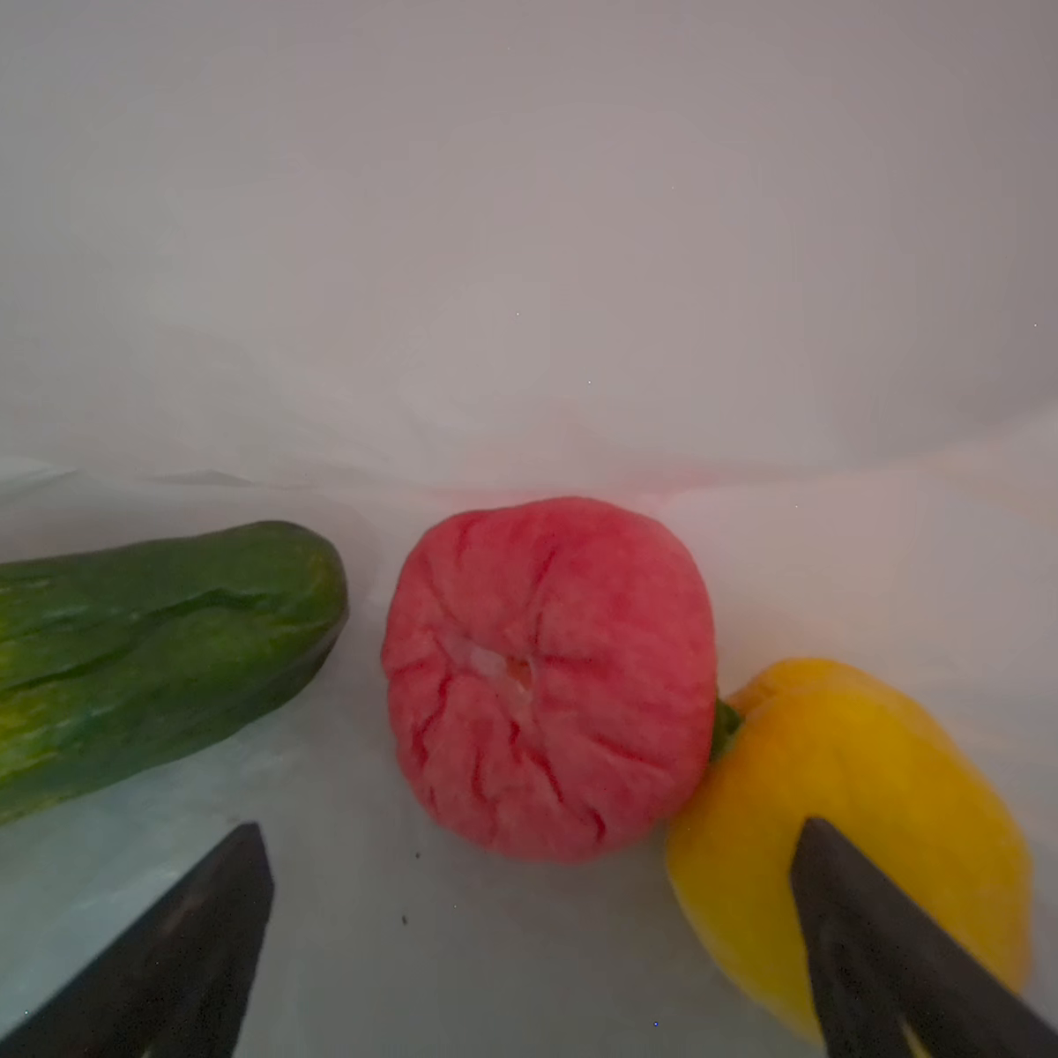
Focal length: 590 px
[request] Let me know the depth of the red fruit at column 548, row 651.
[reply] 10.7 centimetres
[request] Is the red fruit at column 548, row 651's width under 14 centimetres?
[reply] yes
